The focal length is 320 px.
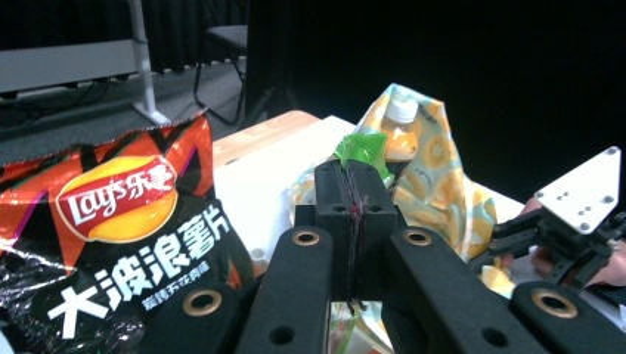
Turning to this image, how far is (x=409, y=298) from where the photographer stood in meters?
0.064

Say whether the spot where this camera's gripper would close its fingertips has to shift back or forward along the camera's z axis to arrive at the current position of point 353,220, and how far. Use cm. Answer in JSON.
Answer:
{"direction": "back", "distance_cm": 3.0}

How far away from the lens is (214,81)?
2234 millimetres

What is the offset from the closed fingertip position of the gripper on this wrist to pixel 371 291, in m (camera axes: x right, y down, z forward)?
(0.006, 0.028, -0.026)

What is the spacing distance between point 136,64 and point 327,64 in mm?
946

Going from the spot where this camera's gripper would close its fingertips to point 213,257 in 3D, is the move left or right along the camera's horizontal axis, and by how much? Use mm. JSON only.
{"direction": "left", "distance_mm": 74}

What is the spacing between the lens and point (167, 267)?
183 mm

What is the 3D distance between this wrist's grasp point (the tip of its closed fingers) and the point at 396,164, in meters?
0.238

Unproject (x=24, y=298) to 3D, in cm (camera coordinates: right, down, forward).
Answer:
(-13.5, 5.7, 14.9)

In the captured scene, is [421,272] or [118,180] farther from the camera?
[118,180]

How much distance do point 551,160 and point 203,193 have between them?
4.193 ft

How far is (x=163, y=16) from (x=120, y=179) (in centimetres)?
225.9

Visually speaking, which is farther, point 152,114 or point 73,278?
point 152,114

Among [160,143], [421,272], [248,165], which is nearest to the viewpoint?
[421,272]

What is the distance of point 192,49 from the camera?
2270mm

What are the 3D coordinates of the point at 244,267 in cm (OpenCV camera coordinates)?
(-4.9, 6.4, 22.8)

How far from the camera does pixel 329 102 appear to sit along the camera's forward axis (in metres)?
1.542

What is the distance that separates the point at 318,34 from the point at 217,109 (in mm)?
814

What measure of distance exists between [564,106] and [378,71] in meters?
0.654

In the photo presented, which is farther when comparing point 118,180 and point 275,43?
point 275,43

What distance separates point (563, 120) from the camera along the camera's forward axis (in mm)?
1038

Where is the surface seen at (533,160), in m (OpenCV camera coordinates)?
(0.796, -0.063, 1.148)

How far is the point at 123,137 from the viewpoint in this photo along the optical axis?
21.1cm

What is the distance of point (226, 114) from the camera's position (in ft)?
6.185

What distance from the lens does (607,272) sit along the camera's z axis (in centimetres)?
32.0

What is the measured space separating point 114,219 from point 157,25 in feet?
7.431

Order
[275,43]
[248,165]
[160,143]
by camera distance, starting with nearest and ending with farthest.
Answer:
[160,143]
[248,165]
[275,43]
